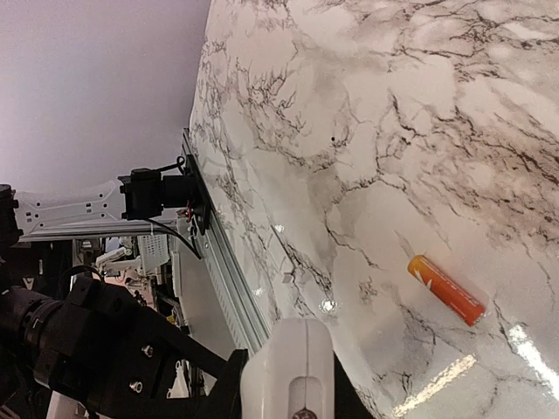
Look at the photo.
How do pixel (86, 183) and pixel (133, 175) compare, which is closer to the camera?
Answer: The nearer one is pixel (133, 175).
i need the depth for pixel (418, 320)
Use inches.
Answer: The depth is 5.3 inches.
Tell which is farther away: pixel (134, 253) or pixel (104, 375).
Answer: The farther one is pixel (134, 253).
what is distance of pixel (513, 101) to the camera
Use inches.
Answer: It's 3.4 inches away.
